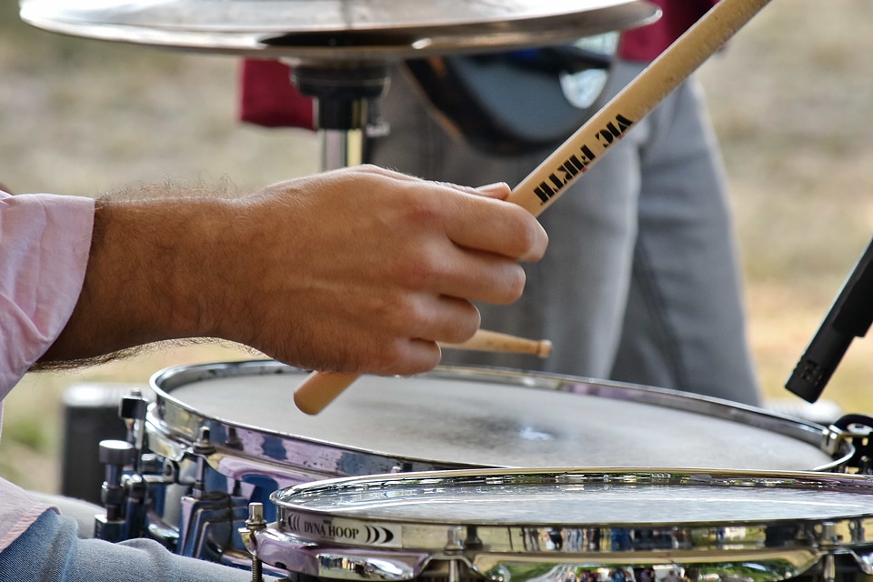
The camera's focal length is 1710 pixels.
The span of the snare drum seen at (429, 432) along its longest direction is 372 millimeters.
Between the drum lug seen at (202, 462) and the cymbal stand seen at (344, 106), the more distant from the lens is the cymbal stand.
